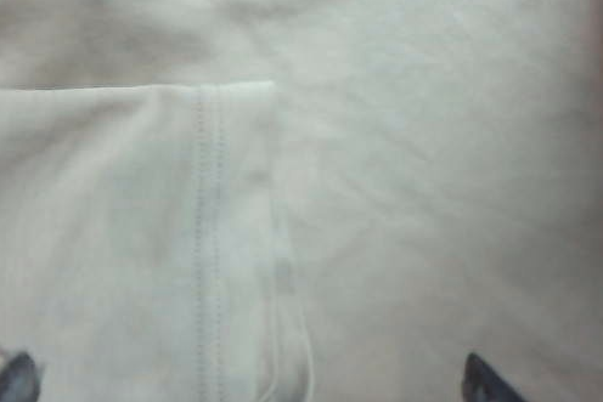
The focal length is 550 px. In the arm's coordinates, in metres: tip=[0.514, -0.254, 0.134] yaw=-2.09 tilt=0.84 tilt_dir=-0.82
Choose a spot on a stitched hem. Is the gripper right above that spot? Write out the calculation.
Stitched hem: at (210, 260)
Spot straight below the gripper: (182, 346)
Error right in the image ~ 0.007 m
Error up in the image ~ 0.026 m
Image right, in the arm's axes = (cos(yaw), sin(yaw)) = (cos(-2.09), sin(-2.09)) = (-0.496, -0.868)
Image up, in the arm's axes = (-sin(yaw), cos(yaw)) = (0.868, -0.496)
Move = error right * image right + error up * image up = 0.007 * (-0.496, -0.868) + 0.026 * (0.868, -0.496) = (0.019, -0.019) m
Target = tip + move = (0.514, -0.254) + (0.019, -0.019) = (0.533, -0.273) m
Length of the move = sqrt(0.019**2 + (-0.019)**2) = 0.027 m
Lined up (within 0.02 m)? 0.027 >= 0.02, so no
